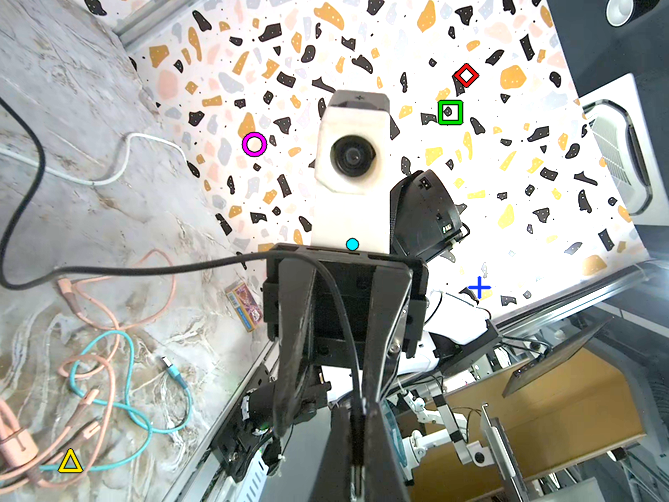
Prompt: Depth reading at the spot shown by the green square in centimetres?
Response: around 72.2 cm

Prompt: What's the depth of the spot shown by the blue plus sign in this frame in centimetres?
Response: around 75.2 cm

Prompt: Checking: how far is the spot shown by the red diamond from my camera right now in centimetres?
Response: around 71.0 cm

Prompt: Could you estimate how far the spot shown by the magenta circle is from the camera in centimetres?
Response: around 73.3 cm

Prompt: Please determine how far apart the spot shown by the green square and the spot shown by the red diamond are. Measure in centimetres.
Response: around 9.2 cm

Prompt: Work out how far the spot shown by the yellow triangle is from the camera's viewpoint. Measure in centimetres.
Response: around 25.2 cm

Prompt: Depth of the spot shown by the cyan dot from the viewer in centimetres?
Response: around 16.2 cm

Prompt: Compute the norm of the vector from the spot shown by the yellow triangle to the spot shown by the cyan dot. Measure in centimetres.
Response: around 30.8 cm

